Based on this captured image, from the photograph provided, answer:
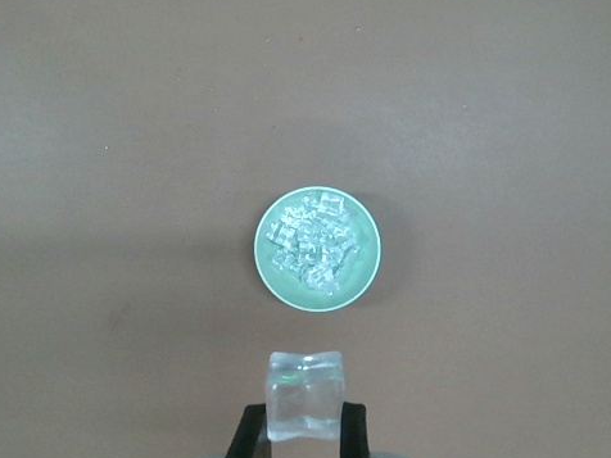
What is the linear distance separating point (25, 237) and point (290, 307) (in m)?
0.328

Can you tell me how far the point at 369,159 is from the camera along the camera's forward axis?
1.861 ft

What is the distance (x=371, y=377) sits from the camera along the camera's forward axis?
591 mm

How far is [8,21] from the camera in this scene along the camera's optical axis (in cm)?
58.9

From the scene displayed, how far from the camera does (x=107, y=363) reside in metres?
0.617

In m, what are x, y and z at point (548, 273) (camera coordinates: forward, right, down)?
(0.561, 0.284, 0.052)

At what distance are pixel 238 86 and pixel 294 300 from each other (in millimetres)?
249

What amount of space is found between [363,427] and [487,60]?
509mm

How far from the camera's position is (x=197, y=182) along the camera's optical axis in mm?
587

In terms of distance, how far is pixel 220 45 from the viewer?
1.871 feet

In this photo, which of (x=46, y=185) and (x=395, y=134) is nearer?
(x=395, y=134)

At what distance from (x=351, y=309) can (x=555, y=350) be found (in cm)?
25.0

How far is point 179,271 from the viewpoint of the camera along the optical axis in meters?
0.598

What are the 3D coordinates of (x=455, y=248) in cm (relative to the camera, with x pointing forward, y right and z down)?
(56.7, 17.4, 2.2)

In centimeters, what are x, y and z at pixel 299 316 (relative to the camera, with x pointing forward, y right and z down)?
(59.1, -0.6, 10.4)

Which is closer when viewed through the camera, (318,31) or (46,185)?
(318,31)

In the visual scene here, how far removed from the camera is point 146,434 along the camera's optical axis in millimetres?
621

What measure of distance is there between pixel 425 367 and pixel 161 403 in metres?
0.328

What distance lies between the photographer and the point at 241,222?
1.924 feet

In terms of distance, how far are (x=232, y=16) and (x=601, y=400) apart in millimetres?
625

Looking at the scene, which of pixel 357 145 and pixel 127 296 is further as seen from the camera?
pixel 127 296
